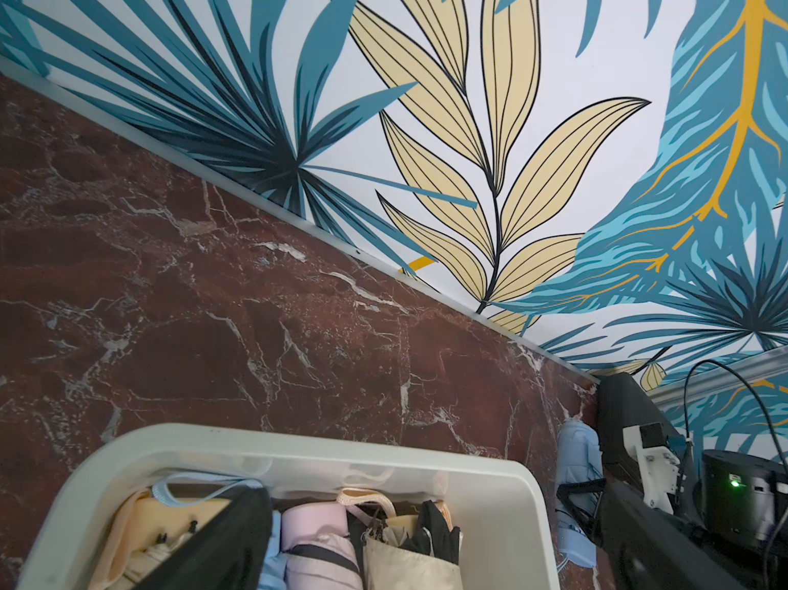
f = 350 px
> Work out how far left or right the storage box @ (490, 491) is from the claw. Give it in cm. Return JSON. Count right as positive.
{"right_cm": 4.8}
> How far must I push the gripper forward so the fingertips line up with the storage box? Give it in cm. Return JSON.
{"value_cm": 13.0}
